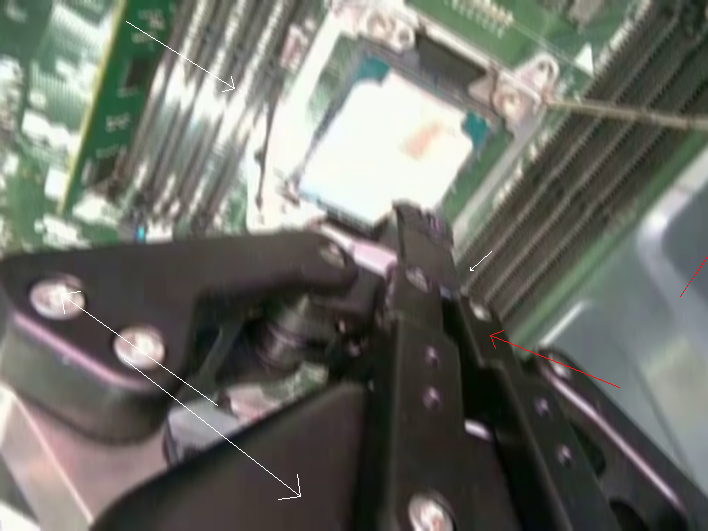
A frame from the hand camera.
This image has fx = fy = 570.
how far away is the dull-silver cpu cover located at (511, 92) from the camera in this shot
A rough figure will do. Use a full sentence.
The camera is separated from the dull-silver cpu cover located at (511, 92) by 176 millimetres.
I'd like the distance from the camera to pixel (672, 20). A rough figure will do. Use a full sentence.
The estimated depth of pixel (672, 20) from the camera is 166 millimetres.
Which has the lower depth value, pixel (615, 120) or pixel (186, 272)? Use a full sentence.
Looking at pixel (615, 120) and pixel (186, 272), the camera sits closer to pixel (186, 272).
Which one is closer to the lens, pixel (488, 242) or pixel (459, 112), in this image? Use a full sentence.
In this photo, of pixel (488, 242) and pixel (459, 112), the one closer to the camera is pixel (459, 112).
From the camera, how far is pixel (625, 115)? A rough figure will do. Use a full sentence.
The distance between the lens and pixel (625, 115) is 183 millimetres.
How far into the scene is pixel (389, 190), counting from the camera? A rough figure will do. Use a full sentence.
The distance from the camera to pixel (389, 190) is 194 millimetres.
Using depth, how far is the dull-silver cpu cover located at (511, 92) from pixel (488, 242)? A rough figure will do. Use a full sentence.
The 3D distance between the dull-silver cpu cover located at (511, 92) and pixel (488, 242) comes to 56 millimetres.
